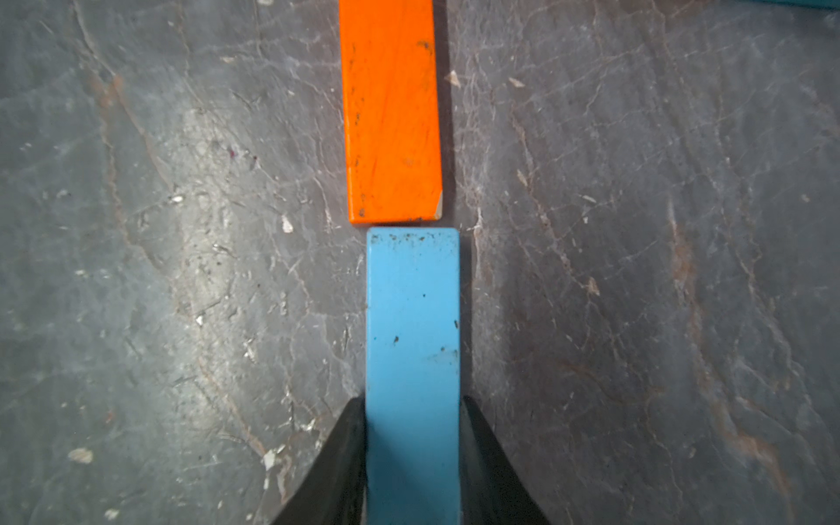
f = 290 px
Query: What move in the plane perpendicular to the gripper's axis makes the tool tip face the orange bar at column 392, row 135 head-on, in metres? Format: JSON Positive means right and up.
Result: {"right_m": -0.01, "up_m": 0.08}
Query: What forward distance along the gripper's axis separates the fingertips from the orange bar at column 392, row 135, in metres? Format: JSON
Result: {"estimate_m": 0.03}
